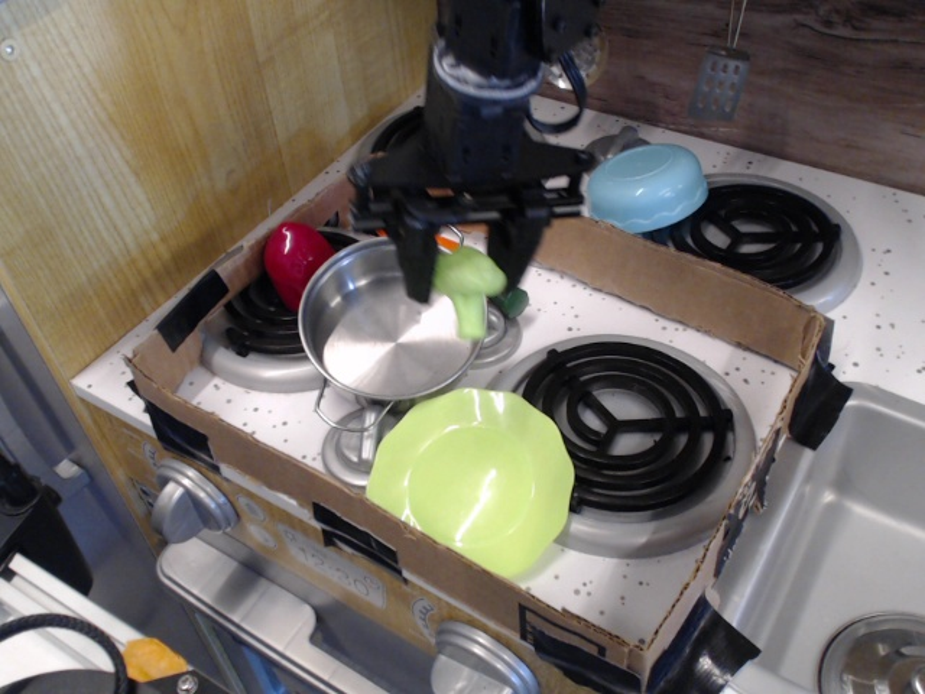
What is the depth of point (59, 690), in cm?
26.5
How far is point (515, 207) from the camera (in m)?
0.369
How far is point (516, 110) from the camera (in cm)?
32.8
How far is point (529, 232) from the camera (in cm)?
37.3
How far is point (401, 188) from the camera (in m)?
0.358
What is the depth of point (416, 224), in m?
0.354
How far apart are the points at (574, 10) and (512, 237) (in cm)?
10.2
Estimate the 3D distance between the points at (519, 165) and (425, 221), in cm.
4.5
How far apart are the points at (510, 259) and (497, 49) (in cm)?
10.4
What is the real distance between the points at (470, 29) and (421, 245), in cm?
9.2
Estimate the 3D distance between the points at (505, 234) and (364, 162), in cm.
7.4
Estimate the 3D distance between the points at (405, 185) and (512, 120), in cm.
4.9
